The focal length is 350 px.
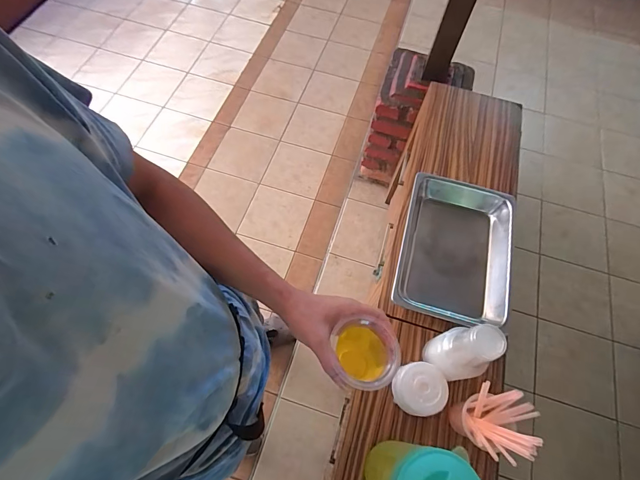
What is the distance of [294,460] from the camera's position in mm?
1121

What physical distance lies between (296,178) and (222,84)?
2.639ft

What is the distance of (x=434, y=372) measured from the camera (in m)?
0.67

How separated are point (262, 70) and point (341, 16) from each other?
2.264 ft

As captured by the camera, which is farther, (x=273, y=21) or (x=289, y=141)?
(x=273, y=21)

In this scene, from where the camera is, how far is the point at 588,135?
1834 mm

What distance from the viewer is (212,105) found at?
1965mm

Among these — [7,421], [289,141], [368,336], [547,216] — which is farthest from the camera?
[289,141]

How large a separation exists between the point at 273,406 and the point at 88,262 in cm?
119.3

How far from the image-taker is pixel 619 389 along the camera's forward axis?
1.29 metres

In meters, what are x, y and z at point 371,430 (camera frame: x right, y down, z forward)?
(0.104, 0.384, 0.698)

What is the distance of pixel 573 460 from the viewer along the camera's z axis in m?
1.19

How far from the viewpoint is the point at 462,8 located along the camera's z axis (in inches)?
41.43

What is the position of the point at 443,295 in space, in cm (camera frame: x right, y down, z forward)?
(28.9, 12.8, 80.6)

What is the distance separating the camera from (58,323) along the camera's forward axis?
20.4cm

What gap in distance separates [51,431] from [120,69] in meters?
2.46

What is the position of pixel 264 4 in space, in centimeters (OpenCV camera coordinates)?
(-37.8, -159.0, 233.9)

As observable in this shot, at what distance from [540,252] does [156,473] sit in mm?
1627

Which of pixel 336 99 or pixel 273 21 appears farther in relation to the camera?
pixel 273 21

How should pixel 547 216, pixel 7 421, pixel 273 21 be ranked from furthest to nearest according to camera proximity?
pixel 273 21 > pixel 547 216 > pixel 7 421

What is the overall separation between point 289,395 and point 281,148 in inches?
47.28

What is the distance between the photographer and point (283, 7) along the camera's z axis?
232.4 centimetres

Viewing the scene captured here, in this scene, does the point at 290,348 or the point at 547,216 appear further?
the point at 547,216
